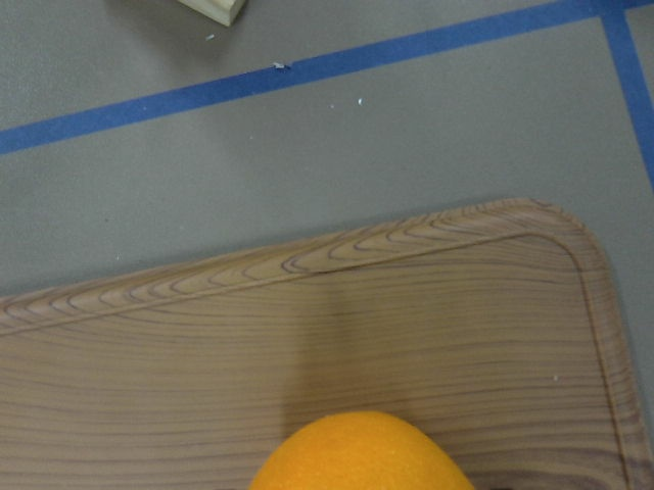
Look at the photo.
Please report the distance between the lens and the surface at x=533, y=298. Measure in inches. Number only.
6.6
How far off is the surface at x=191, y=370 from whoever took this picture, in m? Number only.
0.170
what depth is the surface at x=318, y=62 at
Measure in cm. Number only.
19.1
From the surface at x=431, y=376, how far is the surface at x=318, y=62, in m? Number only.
0.129
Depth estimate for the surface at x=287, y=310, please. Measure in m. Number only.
0.171
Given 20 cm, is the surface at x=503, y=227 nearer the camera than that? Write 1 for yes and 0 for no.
1
